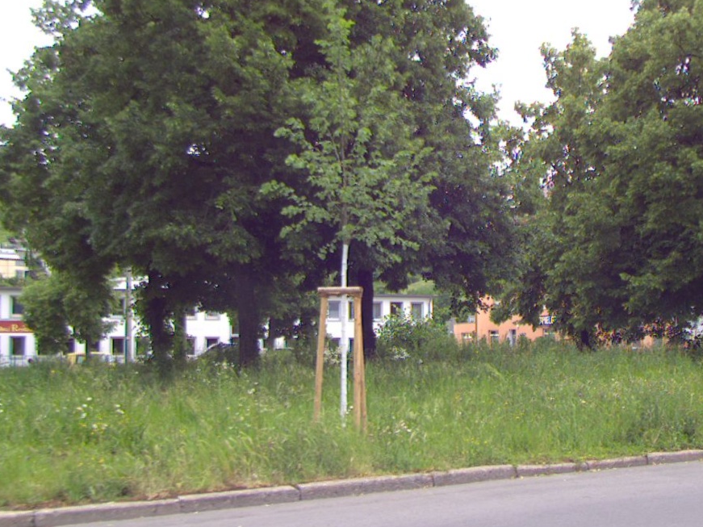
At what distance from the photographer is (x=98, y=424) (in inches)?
365

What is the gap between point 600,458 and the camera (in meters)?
8.75

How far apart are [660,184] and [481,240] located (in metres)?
7.62

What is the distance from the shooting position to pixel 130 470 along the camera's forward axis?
261 inches

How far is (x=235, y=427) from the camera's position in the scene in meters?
7.47

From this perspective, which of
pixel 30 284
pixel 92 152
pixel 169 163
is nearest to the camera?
pixel 169 163

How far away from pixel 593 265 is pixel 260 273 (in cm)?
1107

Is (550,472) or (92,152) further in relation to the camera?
(92,152)

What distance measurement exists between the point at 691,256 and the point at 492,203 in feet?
23.5

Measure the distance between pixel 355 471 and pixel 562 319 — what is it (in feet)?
79.3

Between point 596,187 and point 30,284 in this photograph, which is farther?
point 30,284

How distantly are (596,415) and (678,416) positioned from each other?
55.9 inches

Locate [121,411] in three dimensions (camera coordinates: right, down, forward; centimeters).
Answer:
(-269, 168, 950)

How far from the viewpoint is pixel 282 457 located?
7.51 m

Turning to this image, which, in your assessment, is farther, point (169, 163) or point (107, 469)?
point (169, 163)

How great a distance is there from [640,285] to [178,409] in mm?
17379

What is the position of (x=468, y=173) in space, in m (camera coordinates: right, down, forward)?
(2.82, -2.04, 19.10)

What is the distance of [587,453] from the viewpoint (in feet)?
28.8

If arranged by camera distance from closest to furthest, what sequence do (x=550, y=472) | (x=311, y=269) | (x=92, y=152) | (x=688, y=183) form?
1. (x=550, y=472)
2. (x=92, y=152)
3. (x=688, y=183)
4. (x=311, y=269)

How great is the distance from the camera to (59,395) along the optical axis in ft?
33.8

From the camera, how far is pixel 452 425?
8.40 metres

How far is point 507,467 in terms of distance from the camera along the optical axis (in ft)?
26.8

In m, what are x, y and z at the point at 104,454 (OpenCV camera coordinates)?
(-2.24, 1.69, 7.35)
